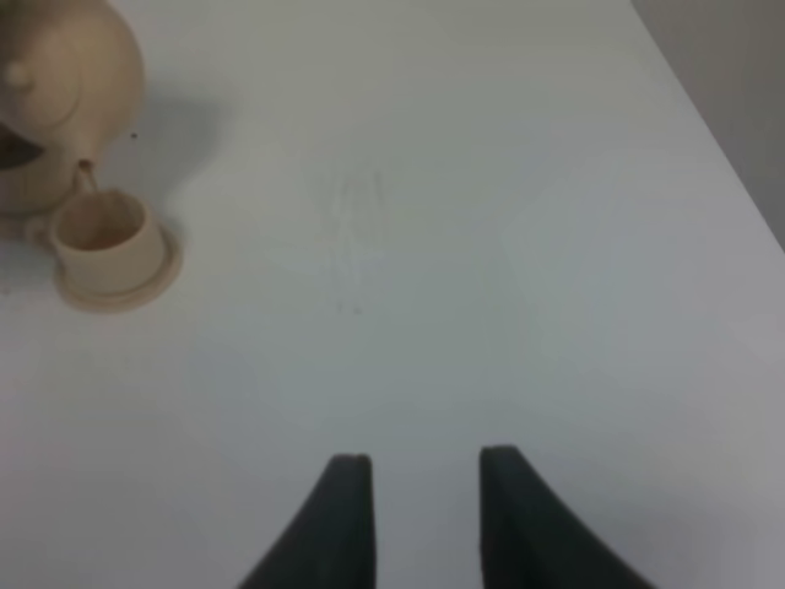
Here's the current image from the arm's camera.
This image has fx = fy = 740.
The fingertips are 8.4 in off the tabletop.
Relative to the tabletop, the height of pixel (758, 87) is 1.0 in.
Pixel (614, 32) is 0.0 in above the tabletop.
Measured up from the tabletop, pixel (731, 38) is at 1.2 in.
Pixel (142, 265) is 0.8 in above the tabletop.
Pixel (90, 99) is 4.2 in above the tabletop.
